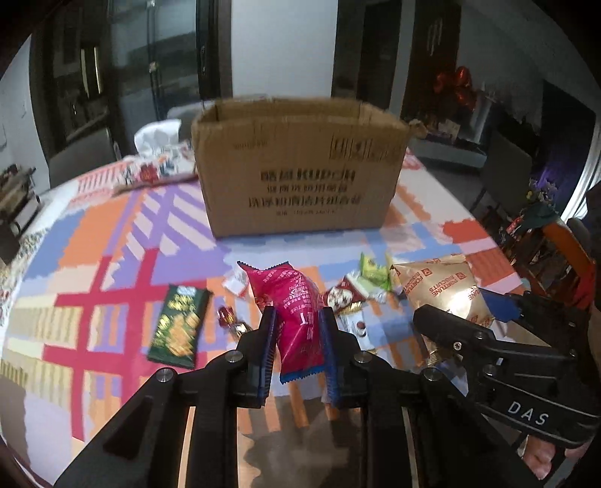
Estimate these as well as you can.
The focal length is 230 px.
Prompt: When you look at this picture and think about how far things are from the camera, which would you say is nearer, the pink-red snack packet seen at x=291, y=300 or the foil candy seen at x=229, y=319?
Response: The pink-red snack packet is in front.

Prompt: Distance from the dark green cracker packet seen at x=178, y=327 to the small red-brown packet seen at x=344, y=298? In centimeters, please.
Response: They're about 16.3 cm apart.

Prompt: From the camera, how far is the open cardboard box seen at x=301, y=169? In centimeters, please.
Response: Approximately 22.9 cm.

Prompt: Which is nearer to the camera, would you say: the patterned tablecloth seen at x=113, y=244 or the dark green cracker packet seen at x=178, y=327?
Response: The dark green cracker packet is nearer the lens.

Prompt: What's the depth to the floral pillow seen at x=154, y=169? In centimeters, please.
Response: The depth is 36.1 cm.

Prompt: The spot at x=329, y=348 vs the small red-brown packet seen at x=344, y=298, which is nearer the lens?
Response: The spot at x=329, y=348, I think.

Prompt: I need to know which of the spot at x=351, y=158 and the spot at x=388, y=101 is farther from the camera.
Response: The more distant is the spot at x=388, y=101.

